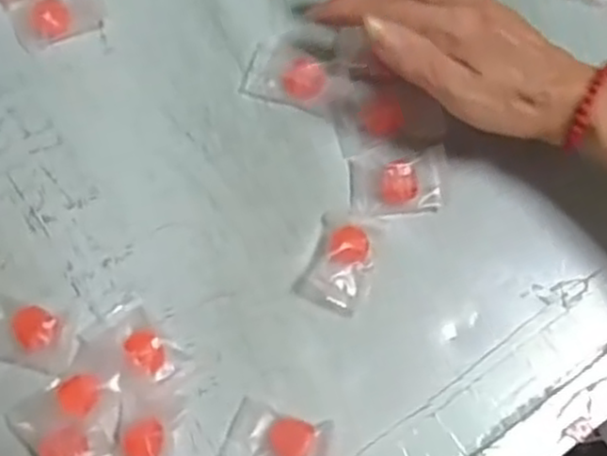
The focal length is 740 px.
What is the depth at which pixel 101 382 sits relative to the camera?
1.186 ft

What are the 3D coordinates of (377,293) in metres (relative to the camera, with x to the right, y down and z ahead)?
(0.039, 0.034, 0.382)

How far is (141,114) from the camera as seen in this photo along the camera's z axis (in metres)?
0.413

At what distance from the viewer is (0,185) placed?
399 millimetres

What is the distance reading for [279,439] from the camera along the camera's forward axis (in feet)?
1.171

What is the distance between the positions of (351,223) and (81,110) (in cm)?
16.4

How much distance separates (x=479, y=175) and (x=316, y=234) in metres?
0.093

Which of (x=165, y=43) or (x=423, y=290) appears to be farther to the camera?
(x=165, y=43)

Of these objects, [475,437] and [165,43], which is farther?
[165,43]

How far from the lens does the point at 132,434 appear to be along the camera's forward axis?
0.357 meters

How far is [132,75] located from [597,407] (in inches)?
12.05

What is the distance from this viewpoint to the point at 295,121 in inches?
16.10

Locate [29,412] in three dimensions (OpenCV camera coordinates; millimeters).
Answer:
(-135, 91, 367)

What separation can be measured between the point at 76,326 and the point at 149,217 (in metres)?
0.068

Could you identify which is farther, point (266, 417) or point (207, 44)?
point (207, 44)

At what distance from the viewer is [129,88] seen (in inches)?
16.46

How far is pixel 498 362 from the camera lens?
37.3 cm

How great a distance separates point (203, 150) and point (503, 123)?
161 millimetres

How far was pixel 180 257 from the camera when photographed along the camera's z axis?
1.289 ft

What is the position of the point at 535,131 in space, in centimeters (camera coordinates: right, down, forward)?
(11.1, -4.6, 35.1)

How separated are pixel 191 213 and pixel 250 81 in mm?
82
